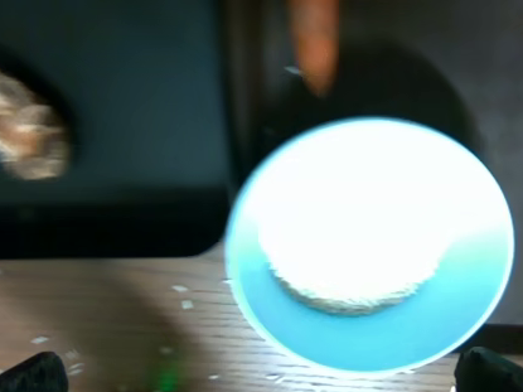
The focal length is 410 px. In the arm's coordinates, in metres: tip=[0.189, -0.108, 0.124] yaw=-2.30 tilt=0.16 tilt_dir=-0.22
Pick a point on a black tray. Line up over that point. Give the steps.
Black tray: at (120, 58)
Spot straight below the gripper: (278, 221)
Error right in the image ≈ -0.081 m
Error up in the image ≈ 0.078 m
Image right, in the arm's axes = (cos(yaw), sin(yaw)) = (cos(-2.30), sin(-2.30)) = (-0.666, -0.746)
Image up, in the arm's axes = (-sin(yaw), cos(yaw)) = (0.746, -0.666)
Move = error right × image right + error up × image up = -0.081 × (-0.666, -0.746) + 0.078 × (0.746, -0.666) = (0.112, 0.008) m
Target = tip + move = (0.189, -0.108) + (0.112, 0.008) = (0.301, -0.100) m
Length of the move = √(0.112² + 0.008²) = 0.112 m
Lined up to begin with (within 0.02 m)? 0.112 ≥ 0.02, so no
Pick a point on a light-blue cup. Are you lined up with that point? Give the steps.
Light-blue cup: at (391, 340)
Spot straight below the gripper: (278, 221)
Error right in the image ≈ 0.059 m
Error up in the image ≈ -0.055 m
Image right, in the arm's axes = (cos(yaw), sin(yaw)) = (cos(-2.30), sin(-2.30)) = (-0.666, -0.746)
Image up, in the arm's axes = (-sin(yaw), cos(yaw)) = (0.746, -0.666)
Move = error right × image right + error up × image up = 0.059 × (-0.666, -0.746) + (-0.055) × (0.746, -0.666) = (-0.080, -0.007) m
Target = tip + move = (0.189, -0.108) + (-0.080, -0.007) = (0.109, -0.115) m
Length of the move = √((-0.080)² + (-0.007)²) = 0.080 m
Lined up (within 0.02 m)? 0.080 ≥ 0.02, so no
